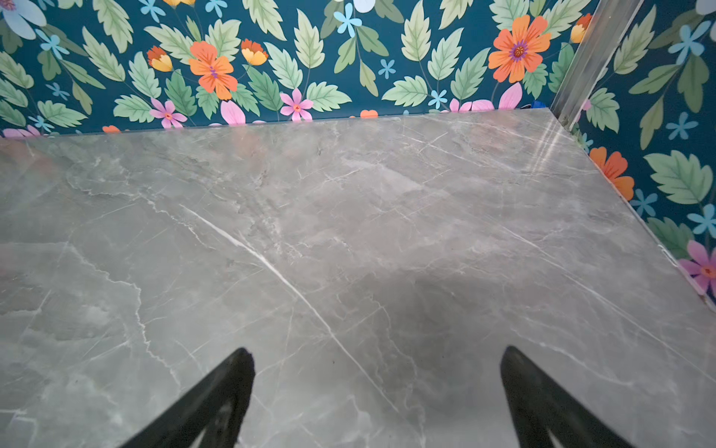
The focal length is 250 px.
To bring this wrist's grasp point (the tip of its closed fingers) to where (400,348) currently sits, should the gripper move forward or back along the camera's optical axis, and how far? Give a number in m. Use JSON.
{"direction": "forward", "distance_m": 0.111}

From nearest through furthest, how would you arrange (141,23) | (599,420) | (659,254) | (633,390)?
1. (599,420)
2. (633,390)
3. (659,254)
4. (141,23)

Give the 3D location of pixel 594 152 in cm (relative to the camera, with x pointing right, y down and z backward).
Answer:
(31.9, -8.6, -36.3)

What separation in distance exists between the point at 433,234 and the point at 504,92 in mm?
282

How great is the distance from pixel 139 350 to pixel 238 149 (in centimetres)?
27.6

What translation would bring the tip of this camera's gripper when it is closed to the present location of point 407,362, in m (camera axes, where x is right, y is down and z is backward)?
(0.028, 0.058, -0.104)

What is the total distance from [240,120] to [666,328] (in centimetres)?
58.4

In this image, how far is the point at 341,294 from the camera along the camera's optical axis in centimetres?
23.6

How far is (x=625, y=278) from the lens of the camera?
22.6 cm

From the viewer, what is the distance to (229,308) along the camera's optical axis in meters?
0.236

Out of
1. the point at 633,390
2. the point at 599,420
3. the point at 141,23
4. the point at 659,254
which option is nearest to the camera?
the point at 599,420

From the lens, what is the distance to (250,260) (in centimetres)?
26.7

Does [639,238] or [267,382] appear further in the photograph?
[639,238]

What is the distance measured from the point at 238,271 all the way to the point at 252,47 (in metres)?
0.310

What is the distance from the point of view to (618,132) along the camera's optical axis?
1.066 ft

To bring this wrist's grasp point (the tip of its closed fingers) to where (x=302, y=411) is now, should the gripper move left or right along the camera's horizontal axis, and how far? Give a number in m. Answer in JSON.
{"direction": "left", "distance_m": 0.051}

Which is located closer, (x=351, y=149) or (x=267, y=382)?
(x=267, y=382)

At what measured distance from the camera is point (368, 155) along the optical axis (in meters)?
0.363

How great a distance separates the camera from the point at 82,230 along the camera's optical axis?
0.311 metres

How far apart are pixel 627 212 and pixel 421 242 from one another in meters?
0.227

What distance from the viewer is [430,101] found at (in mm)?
414

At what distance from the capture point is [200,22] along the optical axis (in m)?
0.350

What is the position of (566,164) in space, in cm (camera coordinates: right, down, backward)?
(25.0, -6.2, -32.5)

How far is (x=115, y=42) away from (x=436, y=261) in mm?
536

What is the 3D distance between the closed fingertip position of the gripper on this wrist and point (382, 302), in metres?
0.137

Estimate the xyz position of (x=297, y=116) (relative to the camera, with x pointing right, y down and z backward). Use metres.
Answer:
(-0.133, -0.164, -0.440)

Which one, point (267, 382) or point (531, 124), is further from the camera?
point (531, 124)
